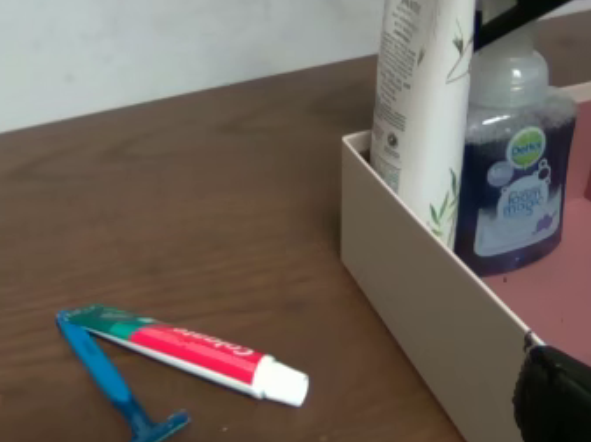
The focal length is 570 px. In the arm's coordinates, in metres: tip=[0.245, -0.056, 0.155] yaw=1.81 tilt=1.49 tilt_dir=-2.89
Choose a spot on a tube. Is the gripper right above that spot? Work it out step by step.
Tube: pixel (216, 360)
Where the gripper would land: below the image
Gap right in the image ≈ -0.020 m
Gap up in the image ≈ 0.138 m
Image right, in the arm's axes = (cos(yaw), sin(yaw)) = (cos(1.81), sin(1.81)) = (-0.237, 0.972)
Image up, in the arm's axes = (-sin(yaw), cos(yaw)) = (-0.972, -0.237)
Move = gap right × image right + gap up × image up = -0.020 × (-0.237, 0.972) + 0.138 × (-0.972, -0.237) = (-0.129, -0.052) m
Goal = tip + move = (0.245, -0.056) + (-0.129, -0.052) = (0.116, -0.108) m
Distance to move = √((-0.129)² + (-0.052)²) = 0.139 m
Lined up (within 0.02 m)? 0.139 ≥ 0.02, so no
